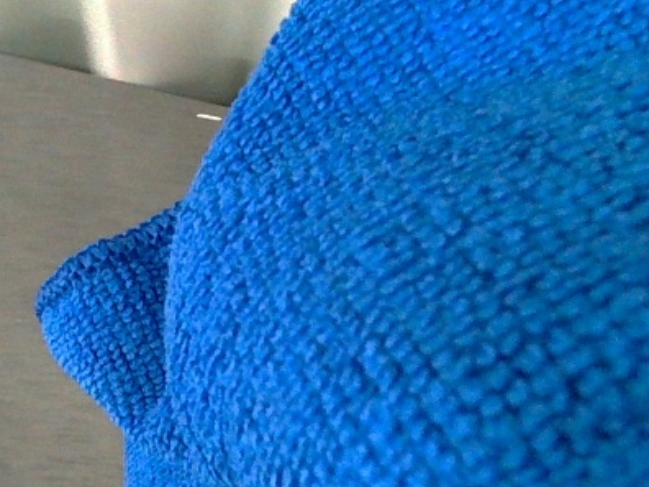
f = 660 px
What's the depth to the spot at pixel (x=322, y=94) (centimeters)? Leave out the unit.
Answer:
8.6
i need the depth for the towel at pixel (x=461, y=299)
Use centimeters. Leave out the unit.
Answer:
6.0
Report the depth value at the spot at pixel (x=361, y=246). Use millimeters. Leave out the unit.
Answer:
68
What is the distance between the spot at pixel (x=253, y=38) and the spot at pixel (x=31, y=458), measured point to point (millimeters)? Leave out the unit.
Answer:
324
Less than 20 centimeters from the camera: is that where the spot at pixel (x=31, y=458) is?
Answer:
no
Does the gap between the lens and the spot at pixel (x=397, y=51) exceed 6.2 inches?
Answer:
no
